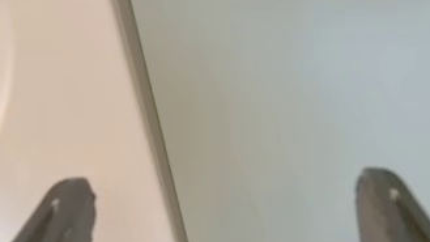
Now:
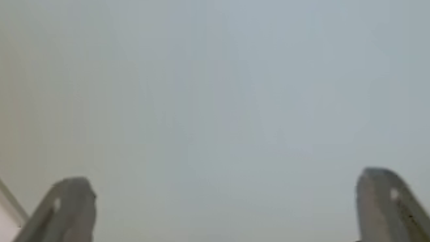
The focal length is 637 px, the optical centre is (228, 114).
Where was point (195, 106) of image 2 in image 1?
[335, 178]
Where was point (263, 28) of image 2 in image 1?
[400, 131]
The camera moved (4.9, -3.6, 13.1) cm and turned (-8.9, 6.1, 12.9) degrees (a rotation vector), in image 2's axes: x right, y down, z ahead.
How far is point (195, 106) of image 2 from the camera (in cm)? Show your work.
In image 1: (335, 178)
Lens distortion: small
Without the rotation = (335, 178) rotated by (8.9, -6.1, -12.9) degrees = (267, 62)
Parallax in x = 267 - 195 = 72 px
Pixels from centre = 267 - 228 = 39 px
Depth = (focal length * move right - pixels from centre * move ahead) / parallax = (637 * 4.9 - 39 * 13.1) / 72 = (3121.3 - 510.9) / 72 = 2610.4 / 72 = 36.3 cm
